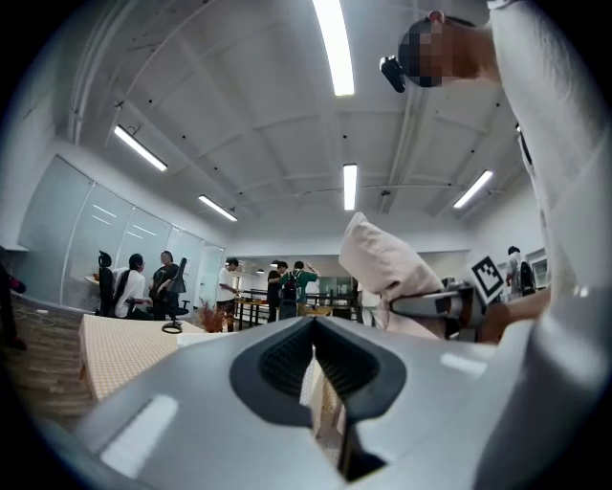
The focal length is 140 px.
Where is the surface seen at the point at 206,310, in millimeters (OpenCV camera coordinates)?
(-595, 386, 691)

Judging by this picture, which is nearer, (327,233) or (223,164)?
(223,164)

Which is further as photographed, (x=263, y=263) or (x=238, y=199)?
(x=263, y=263)

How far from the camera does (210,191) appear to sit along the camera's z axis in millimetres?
3521

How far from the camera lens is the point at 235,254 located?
4506mm

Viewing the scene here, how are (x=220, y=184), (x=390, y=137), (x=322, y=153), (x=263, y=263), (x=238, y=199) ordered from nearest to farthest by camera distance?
1. (x=390, y=137)
2. (x=322, y=153)
3. (x=220, y=184)
4. (x=238, y=199)
5. (x=263, y=263)

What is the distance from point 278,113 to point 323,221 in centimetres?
293.9

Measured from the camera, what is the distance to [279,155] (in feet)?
9.073

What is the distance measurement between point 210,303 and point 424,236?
266.11 inches

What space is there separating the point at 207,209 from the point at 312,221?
3.163m

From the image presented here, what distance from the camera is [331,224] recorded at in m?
4.152

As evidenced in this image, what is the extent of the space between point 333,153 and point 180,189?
3.940 m

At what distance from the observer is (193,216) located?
3.421 m

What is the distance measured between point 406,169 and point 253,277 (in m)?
6.037

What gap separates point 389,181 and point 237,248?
4.787 m

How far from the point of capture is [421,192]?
3172mm

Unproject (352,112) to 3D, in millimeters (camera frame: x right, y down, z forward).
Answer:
(690, -2083, 1757)

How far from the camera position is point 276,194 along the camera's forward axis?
3958 mm

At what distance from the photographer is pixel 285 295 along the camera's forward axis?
2.175 meters

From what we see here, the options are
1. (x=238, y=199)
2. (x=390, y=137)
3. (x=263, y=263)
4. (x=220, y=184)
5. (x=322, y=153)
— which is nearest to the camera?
(x=390, y=137)

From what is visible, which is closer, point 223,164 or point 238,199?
point 223,164

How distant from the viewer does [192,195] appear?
3359mm

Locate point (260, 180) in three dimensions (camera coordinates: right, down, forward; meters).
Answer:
(-1.233, -1.639, 3.429)
